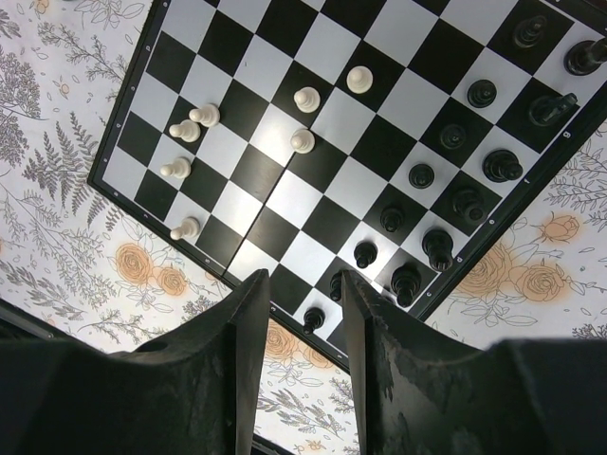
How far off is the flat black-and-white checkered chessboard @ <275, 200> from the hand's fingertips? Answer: It's 0.129 m.
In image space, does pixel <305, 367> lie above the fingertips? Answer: No.
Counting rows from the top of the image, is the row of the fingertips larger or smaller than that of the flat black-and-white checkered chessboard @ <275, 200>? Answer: The row number is larger for the fingertips.
